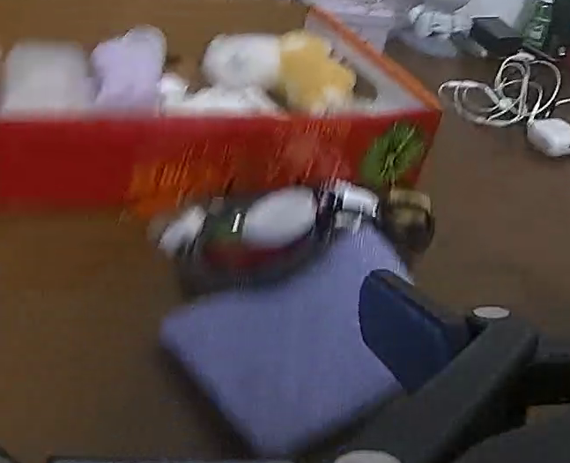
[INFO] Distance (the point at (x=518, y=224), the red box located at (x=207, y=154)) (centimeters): 26.5
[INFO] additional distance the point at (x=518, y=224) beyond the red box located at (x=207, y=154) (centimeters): 10.2
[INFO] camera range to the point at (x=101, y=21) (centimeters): 54.1
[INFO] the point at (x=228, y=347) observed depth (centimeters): 31.6
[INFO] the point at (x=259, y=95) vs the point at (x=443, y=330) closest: point at (x=443, y=330)
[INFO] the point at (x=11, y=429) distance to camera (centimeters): 27.1
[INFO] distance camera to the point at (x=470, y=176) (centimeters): 56.2
